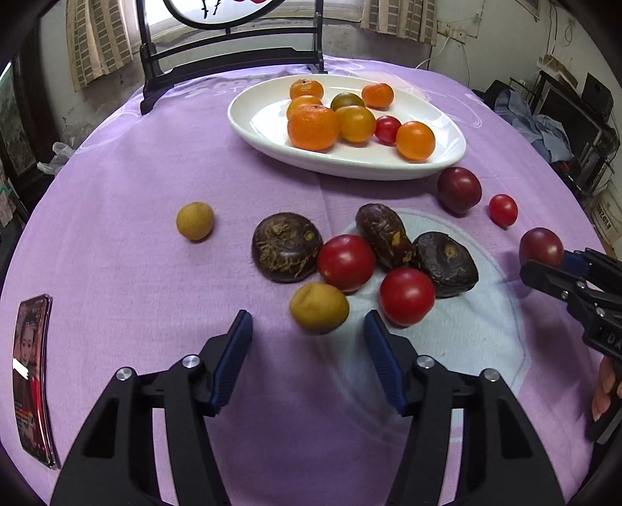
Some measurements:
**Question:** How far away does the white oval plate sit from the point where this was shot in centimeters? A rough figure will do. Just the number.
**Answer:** 22

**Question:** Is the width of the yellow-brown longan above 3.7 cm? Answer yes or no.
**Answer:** no

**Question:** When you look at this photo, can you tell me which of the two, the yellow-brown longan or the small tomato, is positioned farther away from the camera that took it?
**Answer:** small tomato

